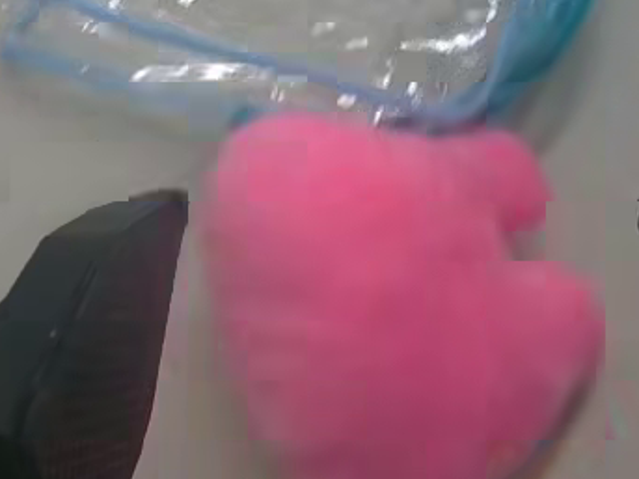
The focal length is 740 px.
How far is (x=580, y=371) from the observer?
0.165 m

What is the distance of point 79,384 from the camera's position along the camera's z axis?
0.223ft

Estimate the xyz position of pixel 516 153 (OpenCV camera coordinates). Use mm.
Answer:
(53, -23, 193)

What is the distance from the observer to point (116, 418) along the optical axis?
0.075 meters

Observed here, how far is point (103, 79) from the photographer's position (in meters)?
0.233

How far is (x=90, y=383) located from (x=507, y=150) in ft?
0.482

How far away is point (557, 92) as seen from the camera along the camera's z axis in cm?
22.0

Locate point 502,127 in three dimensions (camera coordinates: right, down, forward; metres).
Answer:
(0.054, -0.033, 0.212)

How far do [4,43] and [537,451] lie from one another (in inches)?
8.12

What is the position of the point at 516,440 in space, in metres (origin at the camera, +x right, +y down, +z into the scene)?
(0.043, 0.043, 0.160)

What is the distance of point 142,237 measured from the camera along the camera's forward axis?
0.278 feet

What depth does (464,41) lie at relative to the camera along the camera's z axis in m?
0.227

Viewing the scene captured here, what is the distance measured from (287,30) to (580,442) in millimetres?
152

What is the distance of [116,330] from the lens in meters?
0.075

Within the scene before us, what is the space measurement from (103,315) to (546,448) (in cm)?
11.9

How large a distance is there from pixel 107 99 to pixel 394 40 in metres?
0.092

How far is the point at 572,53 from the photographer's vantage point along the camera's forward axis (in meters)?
0.228

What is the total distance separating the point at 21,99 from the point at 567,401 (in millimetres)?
180
